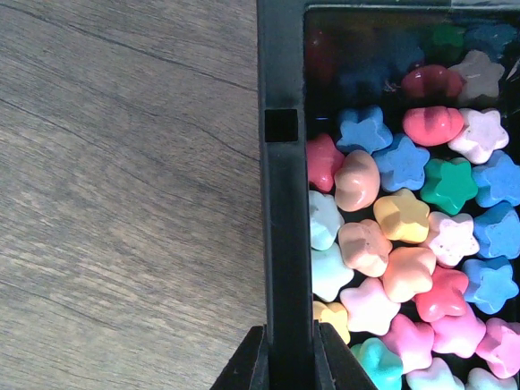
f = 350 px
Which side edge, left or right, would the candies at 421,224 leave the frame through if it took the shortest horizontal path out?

right

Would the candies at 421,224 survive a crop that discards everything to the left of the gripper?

yes

